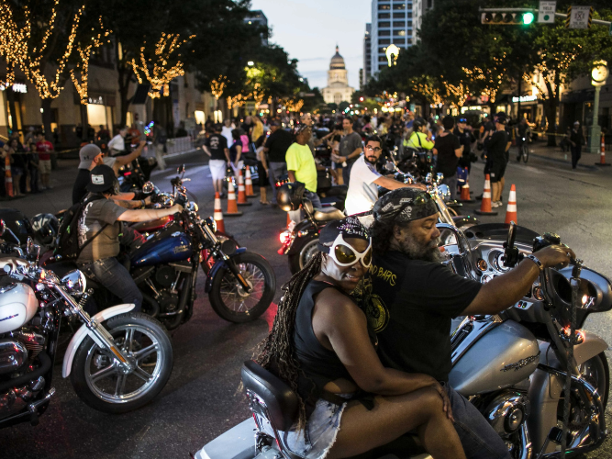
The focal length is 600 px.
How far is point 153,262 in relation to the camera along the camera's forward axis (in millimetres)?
5350

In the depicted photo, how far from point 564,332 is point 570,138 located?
2000cm

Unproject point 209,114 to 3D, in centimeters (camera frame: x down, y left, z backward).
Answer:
(-1488, 1245, -7735)

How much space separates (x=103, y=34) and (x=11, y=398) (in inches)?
988

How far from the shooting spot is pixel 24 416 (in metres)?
3.82

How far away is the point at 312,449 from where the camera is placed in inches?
91.2

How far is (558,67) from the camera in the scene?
2923 cm

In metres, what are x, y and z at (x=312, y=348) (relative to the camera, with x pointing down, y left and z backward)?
(0.47, -0.03, -2.37)

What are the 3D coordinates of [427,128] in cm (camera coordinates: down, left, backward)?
(-330, -394, -1953)

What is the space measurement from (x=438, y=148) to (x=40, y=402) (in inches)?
386

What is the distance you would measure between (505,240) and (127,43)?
29.6 m

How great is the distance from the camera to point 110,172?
16.4ft

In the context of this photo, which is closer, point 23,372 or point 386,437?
point 386,437

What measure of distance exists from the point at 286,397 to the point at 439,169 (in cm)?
1054

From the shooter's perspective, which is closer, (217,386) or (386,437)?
(386,437)

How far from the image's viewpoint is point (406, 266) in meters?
2.52

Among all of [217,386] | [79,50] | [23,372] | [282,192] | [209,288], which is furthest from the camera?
[79,50]

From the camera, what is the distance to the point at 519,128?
26.8 meters

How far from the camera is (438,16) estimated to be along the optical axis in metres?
42.4

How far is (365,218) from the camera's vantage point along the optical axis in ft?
17.2

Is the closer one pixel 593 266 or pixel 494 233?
pixel 494 233

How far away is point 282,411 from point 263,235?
8.23 metres

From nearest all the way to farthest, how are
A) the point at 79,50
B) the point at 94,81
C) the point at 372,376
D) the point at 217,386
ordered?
the point at 372,376 → the point at 217,386 → the point at 79,50 → the point at 94,81
